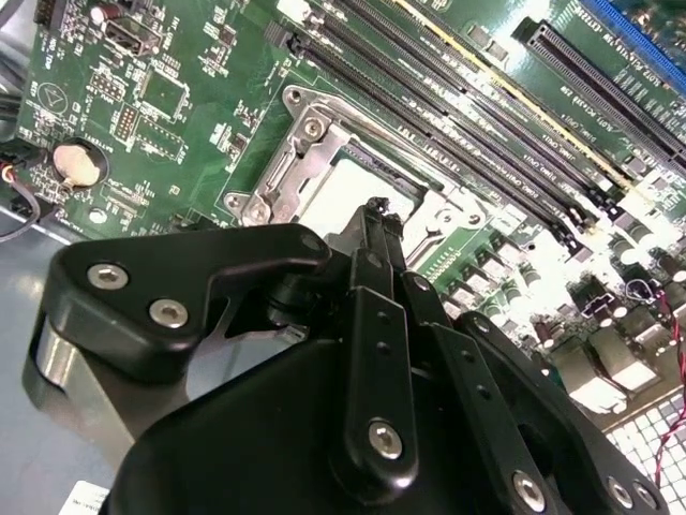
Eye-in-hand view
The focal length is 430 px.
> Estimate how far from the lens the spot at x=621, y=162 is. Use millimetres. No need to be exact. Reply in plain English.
The camera's distance to the spot at x=621, y=162 comes out to 173 mm.
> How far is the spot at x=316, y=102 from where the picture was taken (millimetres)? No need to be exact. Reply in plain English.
The z-distance from the camera to the spot at x=316, y=102 is 166 mm.
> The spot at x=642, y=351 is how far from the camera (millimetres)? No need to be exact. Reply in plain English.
Measured from the camera, the spot at x=642, y=351 is 201 mm away.
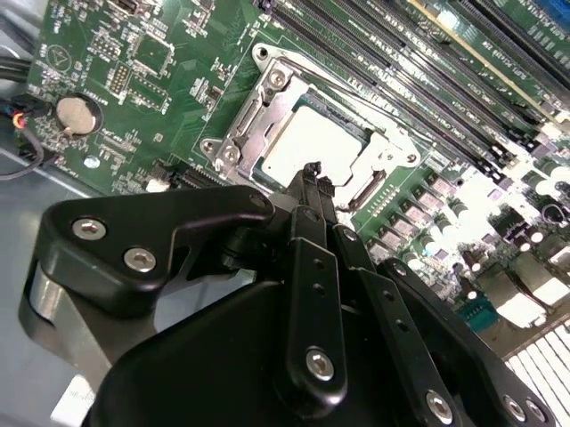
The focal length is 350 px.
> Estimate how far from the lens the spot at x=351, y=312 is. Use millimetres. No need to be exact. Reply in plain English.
The camera's distance to the spot at x=351, y=312 comes out to 92 mm.
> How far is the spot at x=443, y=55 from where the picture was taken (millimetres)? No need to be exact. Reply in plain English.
The z-distance from the camera to the spot at x=443, y=55 is 162 mm.
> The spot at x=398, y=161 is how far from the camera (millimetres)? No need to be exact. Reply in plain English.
Measured from the camera, the spot at x=398, y=161 is 187 mm away.
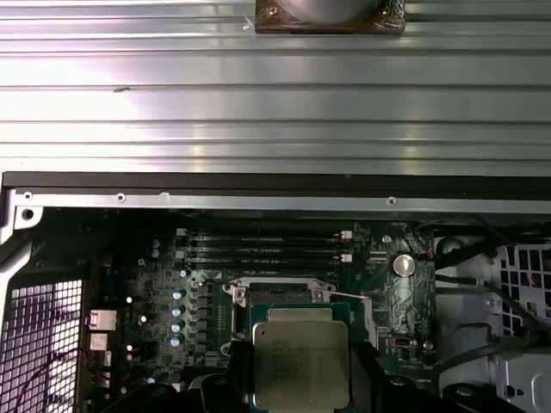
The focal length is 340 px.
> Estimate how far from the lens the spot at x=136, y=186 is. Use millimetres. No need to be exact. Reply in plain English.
The camera's distance to the spot at x=136, y=186 comes out to 174 mm.
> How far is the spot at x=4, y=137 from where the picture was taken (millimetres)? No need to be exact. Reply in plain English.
The z-distance from the camera to the spot at x=4, y=137 is 364 mm.
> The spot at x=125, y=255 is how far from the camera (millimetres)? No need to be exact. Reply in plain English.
Measured from the camera, the spot at x=125, y=255 is 321 mm away.
